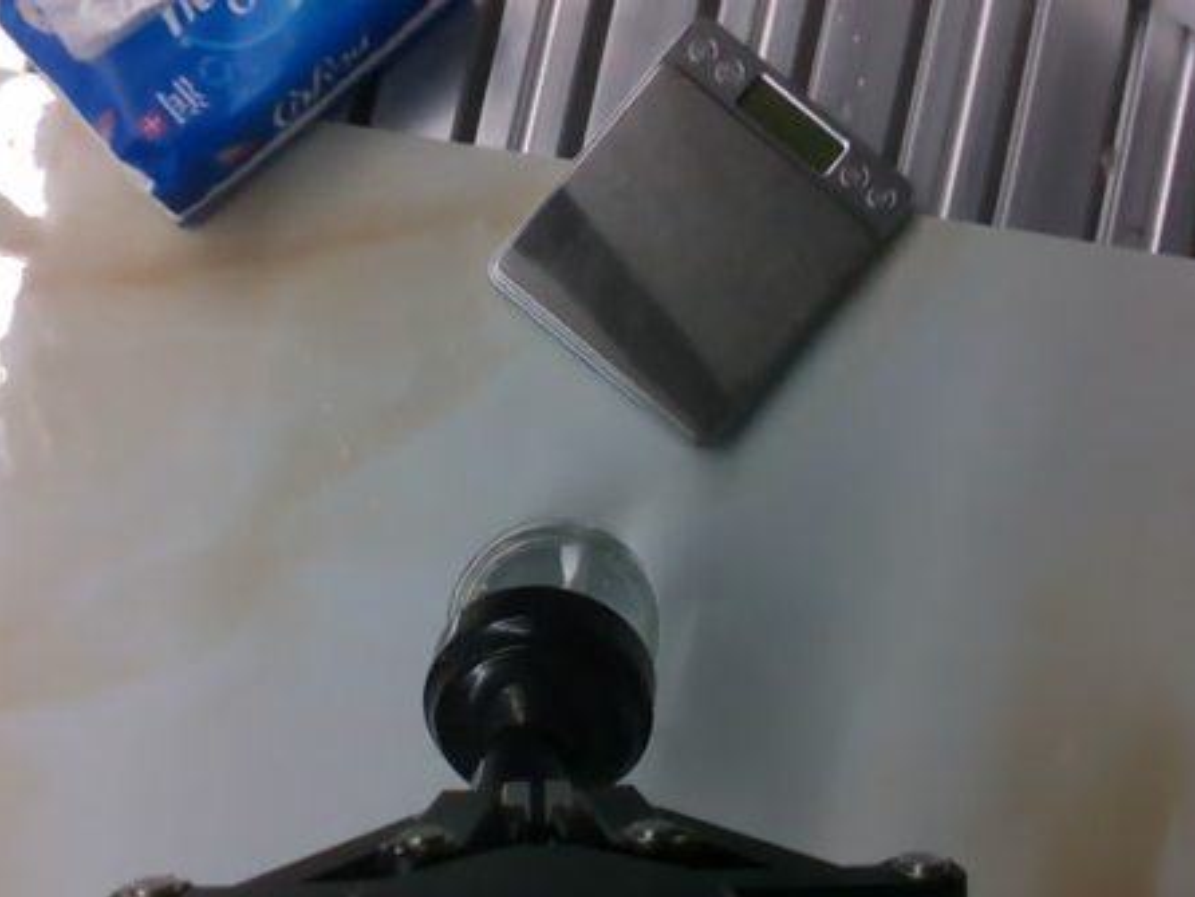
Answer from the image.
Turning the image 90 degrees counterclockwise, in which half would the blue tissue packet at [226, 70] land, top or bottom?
bottom
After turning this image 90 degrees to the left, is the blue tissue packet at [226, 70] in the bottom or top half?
bottom
